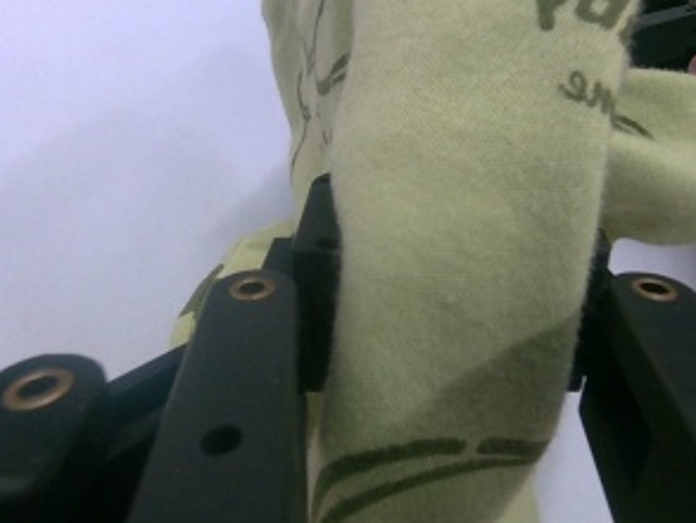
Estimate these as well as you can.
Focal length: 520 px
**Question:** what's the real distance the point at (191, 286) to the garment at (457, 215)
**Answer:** 142 millimeters

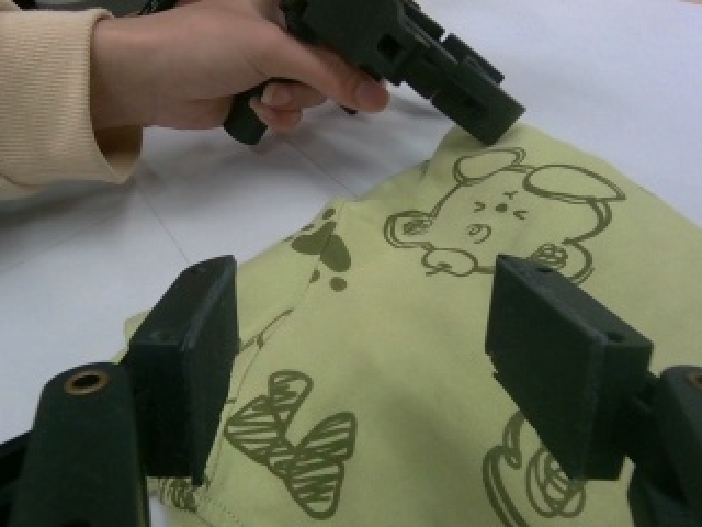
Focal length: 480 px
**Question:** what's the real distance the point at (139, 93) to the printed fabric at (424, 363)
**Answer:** 195 millimeters

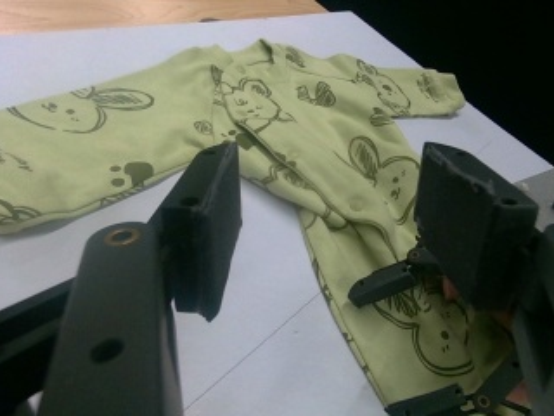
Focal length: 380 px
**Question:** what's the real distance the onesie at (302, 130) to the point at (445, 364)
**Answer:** 221 millimeters

